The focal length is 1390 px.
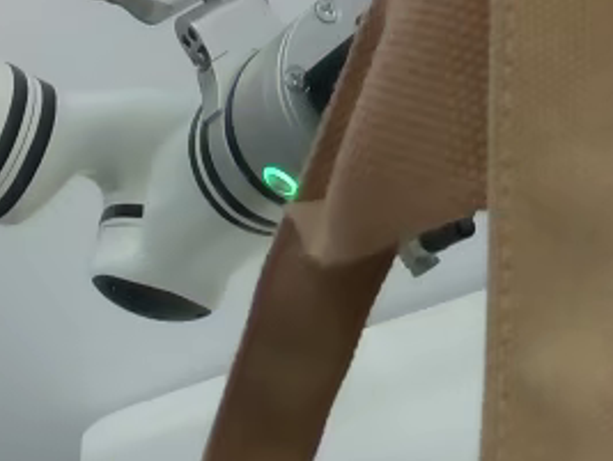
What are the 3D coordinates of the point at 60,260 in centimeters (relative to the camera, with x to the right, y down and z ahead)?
(-15.1, 1.9, 85.7)

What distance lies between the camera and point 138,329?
0.88m

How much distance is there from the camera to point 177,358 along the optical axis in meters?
0.89

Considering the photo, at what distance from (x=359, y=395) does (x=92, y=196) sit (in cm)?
20.6

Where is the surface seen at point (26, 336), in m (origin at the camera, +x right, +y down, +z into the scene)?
(-0.174, 0.066, 0.864)

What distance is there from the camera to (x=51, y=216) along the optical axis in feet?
2.78

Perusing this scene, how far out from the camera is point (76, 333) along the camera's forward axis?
2.854 ft

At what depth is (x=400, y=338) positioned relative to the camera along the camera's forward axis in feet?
2.85

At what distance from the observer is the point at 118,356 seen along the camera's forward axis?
0.88 meters

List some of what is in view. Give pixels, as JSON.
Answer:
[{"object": "handle strap", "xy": [299, 407]}, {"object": "green light", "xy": [278, 184]}]

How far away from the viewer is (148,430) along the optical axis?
0.84m

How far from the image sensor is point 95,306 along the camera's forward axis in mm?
868

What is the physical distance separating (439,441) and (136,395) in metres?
0.25
